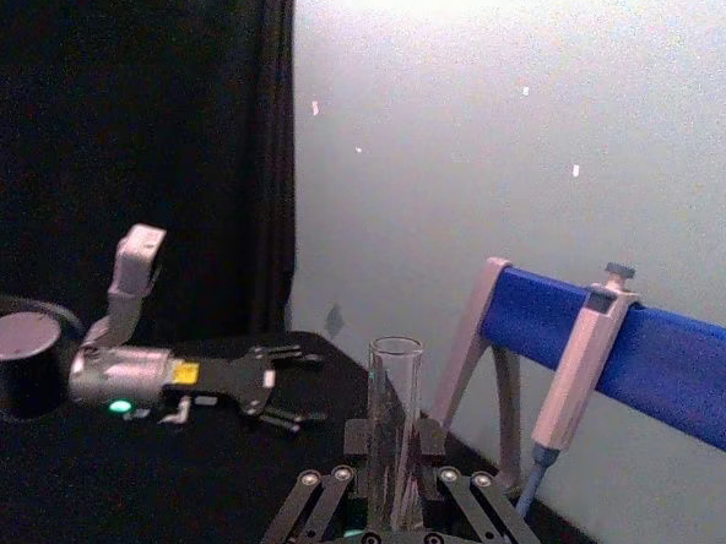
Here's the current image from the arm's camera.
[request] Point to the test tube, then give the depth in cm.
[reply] 396,415, 14.2 cm
